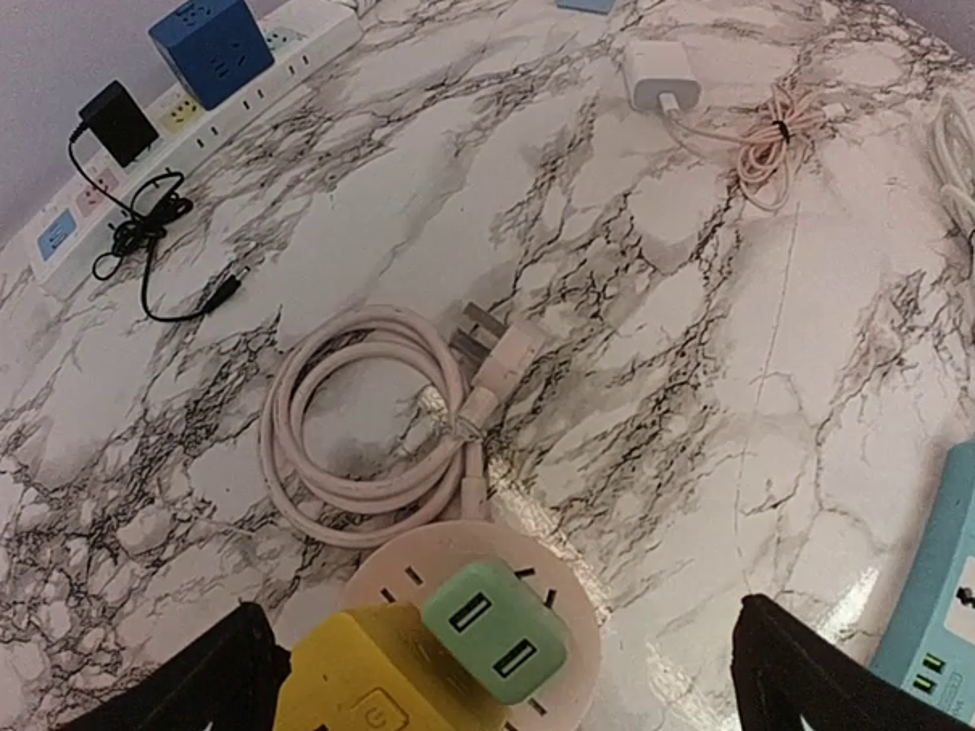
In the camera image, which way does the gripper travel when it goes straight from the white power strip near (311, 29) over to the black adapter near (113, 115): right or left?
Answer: Left.
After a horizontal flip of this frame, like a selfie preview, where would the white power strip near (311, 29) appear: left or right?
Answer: Right.
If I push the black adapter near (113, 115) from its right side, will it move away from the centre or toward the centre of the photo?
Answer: Away from the centre.
